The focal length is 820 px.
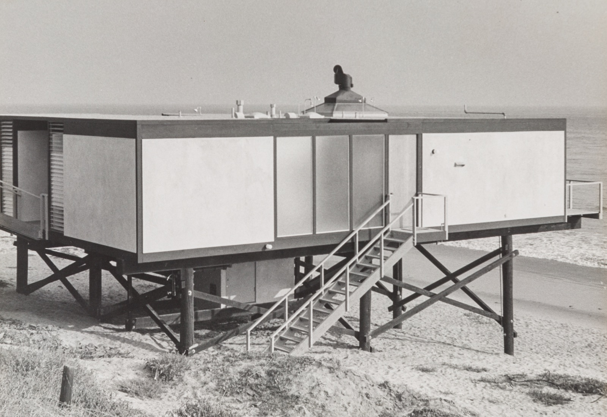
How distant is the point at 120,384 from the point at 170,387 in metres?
0.92

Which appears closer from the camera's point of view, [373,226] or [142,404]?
[142,404]

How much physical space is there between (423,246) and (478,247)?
12.7ft

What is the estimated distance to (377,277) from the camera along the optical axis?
703 inches

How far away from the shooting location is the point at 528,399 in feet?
56.7

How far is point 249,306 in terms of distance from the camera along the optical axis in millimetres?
19438

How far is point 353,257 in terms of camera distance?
710 inches

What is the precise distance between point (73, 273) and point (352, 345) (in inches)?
310

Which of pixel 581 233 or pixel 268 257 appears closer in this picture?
pixel 268 257

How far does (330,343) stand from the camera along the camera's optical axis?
801 inches

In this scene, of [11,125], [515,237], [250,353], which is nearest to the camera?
[250,353]

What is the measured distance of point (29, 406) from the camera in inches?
464

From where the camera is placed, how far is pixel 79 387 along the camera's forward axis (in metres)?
12.9

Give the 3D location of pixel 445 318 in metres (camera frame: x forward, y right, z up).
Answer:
(25.17, 4.37, -3.38)

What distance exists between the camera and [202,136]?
53.8 feet

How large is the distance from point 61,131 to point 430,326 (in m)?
11.7

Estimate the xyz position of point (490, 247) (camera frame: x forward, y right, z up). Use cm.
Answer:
(4697, 1073, -224)

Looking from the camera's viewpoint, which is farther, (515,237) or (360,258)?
(515,237)

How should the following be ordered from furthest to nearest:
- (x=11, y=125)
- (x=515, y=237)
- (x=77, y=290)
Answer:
(x=515, y=237) → (x=77, y=290) → (x=11, y=125)

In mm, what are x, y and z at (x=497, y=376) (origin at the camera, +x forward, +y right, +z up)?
(18766, 4442, -3846)

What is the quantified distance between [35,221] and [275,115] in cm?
691

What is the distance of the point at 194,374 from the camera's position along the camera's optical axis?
15.8 metres

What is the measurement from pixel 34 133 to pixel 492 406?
13.4m
